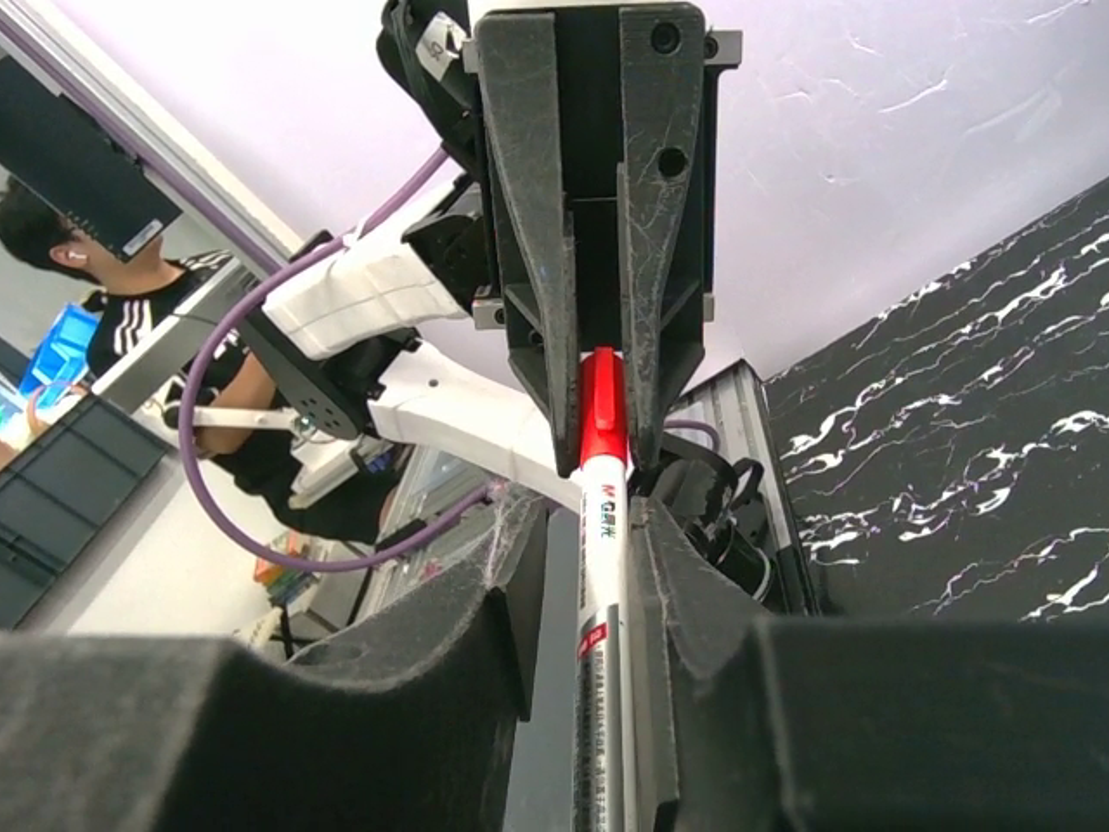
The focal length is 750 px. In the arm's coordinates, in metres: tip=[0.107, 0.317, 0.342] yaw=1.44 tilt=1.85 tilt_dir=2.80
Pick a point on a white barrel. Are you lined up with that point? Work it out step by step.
White barrel: pixel (602, 574)
Where the gripper would land if it went straight down: (606, 536)
Gap right in the picture: about -0.003 m
Gap up in the picture: about -0.007 m
Picture right, in the arm's axes = (cos(yaw), sin(yaw)) = (cos(1.44), sin(1.44)) = (0.130, 0.991)
Picture up, in the arm's axes = (-sin(yaw), cos(yaw)) = (-0.991, 0.130)
Move = gap right * picture right + gap up * picture up = -0.003 * (0.130, 0.991) + (-0.007) * (-0.991, 0.130) = (0.007, -0.004) m
Target = tip + move = (0.107, 0.317) + (0.007, -0.004) = (0.114, 0.313) m
Distance to move = sqrt(0.007^2 + (-0.004)^2) = 0.008 m
Lined up (within 0.02 m)? 0.008 < 0.02, so yes
